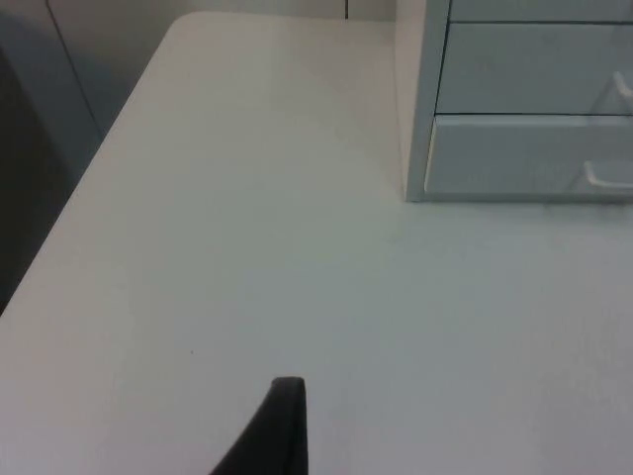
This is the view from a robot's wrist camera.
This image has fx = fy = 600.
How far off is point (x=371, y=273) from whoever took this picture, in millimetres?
It's 485 mm away.
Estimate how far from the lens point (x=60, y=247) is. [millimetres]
The depth is 507 mm.
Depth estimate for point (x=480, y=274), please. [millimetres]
About 481 mm from the camera.
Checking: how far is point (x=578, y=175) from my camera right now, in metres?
It's roughly 0.498 m from the lens.
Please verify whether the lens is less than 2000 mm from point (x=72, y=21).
yes
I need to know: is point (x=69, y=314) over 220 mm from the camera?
yes
